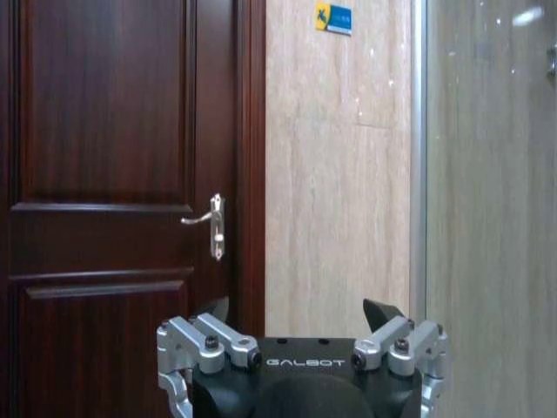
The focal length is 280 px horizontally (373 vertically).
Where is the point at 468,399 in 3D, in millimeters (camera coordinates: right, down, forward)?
(656, 504, 994)

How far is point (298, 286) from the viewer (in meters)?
0.869

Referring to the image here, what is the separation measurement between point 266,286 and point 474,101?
0.890 meters

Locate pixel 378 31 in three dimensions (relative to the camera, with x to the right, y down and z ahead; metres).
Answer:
(0.311, -0.435, 0.927)

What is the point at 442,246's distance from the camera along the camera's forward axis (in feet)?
3.241

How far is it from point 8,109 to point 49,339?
47.8cm

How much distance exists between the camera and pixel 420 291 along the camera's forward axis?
0.926 m

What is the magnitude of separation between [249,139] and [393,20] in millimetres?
578

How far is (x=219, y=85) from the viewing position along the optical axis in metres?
0.892

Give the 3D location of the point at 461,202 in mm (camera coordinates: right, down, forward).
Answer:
(639, -18, 1011)

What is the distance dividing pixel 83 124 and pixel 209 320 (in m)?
0.861

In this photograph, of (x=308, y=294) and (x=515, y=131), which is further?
(x=515, y=131)

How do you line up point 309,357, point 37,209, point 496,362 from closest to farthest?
1. point 309,357
2. point 37,209
3. point 496,362

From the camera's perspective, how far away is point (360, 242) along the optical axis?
91.7 cm

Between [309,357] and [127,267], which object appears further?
[127,267]

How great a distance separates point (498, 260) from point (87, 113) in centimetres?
140.9

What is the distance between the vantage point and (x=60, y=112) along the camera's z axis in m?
0.788

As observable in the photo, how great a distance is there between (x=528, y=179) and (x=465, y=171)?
0.956ft

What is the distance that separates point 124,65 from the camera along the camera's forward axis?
83.0cm

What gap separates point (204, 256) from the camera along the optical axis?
891 mm

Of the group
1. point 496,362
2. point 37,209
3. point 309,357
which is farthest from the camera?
point 496,362

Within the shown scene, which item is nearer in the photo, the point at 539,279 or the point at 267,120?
the point at 267,120

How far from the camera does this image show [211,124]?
88.8 cm
